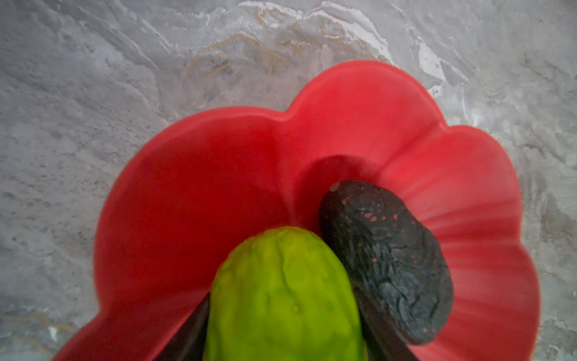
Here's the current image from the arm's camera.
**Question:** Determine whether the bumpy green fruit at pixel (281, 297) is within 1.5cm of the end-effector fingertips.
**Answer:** nope

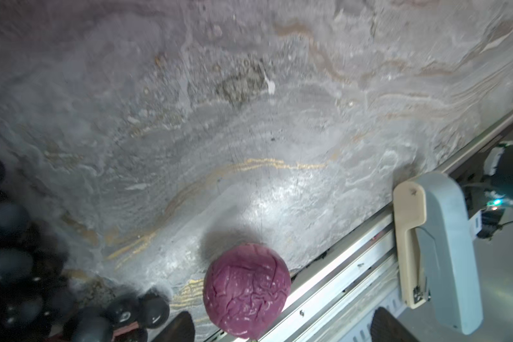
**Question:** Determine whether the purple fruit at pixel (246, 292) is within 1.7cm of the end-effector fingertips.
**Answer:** nope

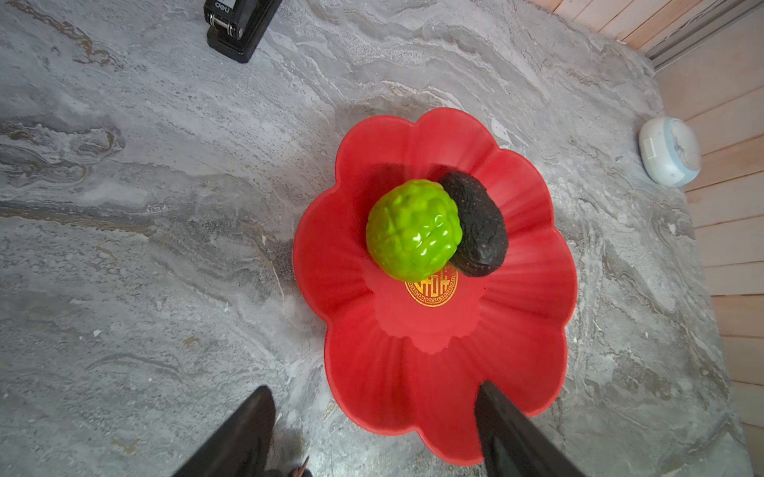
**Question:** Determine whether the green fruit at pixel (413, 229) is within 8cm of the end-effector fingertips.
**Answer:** nope

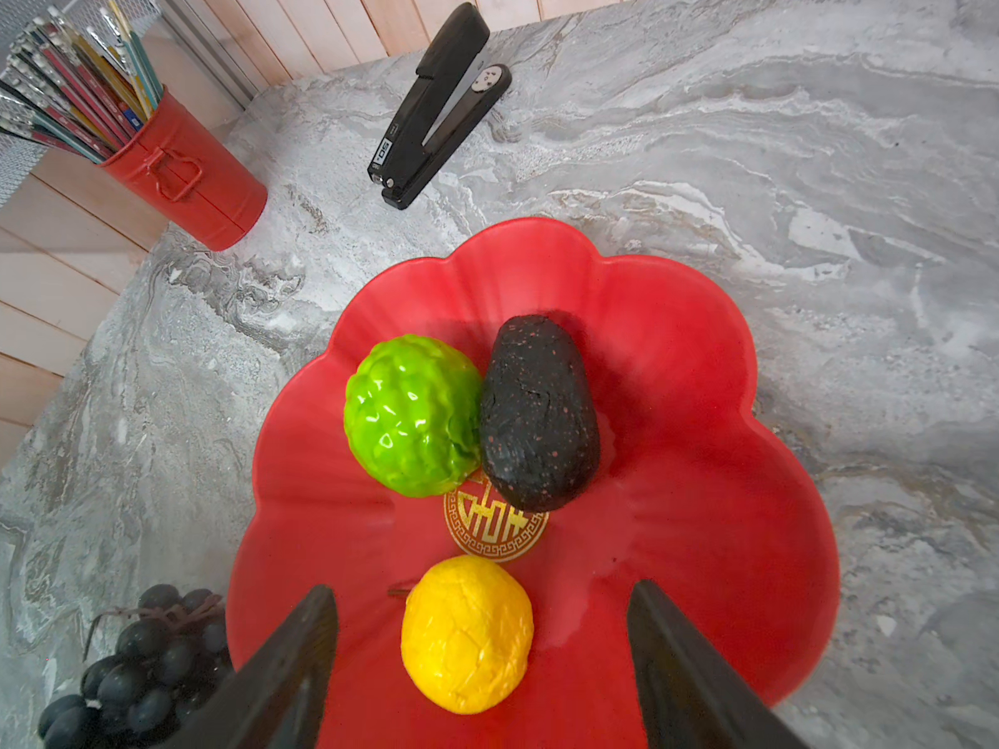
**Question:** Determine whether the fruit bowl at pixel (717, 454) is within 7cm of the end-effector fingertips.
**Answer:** nope

